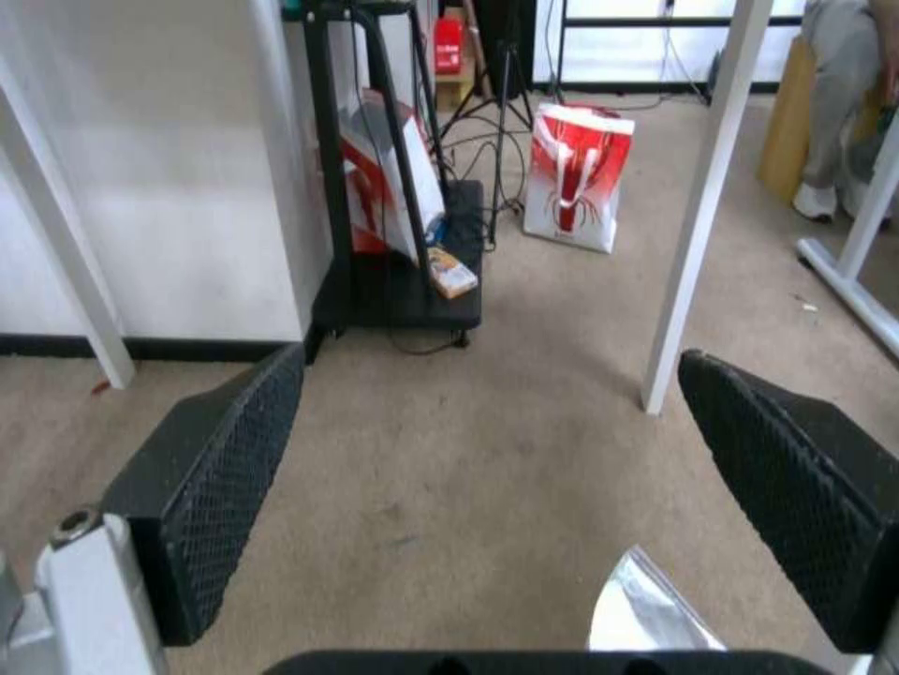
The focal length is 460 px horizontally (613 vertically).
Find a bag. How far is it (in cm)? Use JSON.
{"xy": [582, 143], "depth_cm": 133.2}
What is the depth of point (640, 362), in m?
1.10
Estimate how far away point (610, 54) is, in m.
2.63
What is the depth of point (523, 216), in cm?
162.0
